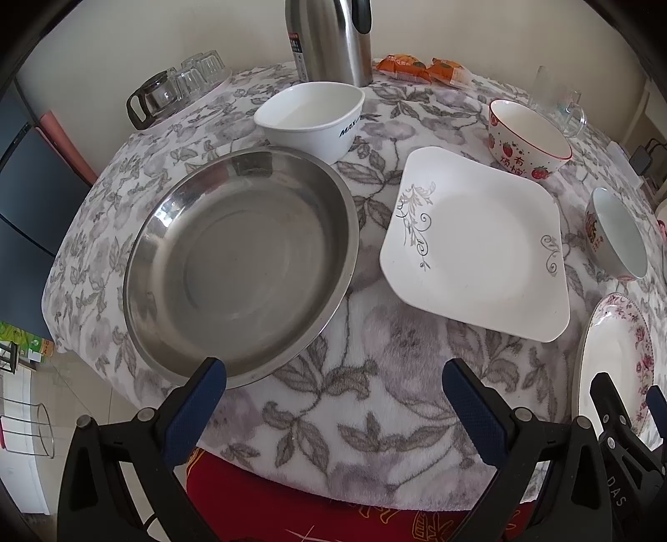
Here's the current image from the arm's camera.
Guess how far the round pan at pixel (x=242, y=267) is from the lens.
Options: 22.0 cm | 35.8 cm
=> 22.0 cm
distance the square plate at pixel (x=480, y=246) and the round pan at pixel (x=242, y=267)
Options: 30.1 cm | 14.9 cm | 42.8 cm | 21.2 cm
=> 21.2 cm
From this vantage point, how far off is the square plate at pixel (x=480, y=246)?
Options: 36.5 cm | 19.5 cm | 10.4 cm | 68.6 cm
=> 19.5 cm
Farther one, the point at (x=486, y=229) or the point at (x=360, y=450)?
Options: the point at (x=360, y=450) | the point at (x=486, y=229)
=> the point at (x=486, y=229)
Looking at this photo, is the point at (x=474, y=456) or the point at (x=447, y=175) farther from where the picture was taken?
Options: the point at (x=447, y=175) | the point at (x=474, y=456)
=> the point at (x=447, y=175)
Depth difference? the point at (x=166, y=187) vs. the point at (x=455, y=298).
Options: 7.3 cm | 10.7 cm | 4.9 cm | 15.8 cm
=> 10.7 cm
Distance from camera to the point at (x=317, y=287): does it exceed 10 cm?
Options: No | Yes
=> Yes
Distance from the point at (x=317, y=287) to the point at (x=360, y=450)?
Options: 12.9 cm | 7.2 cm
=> 12.9 cm
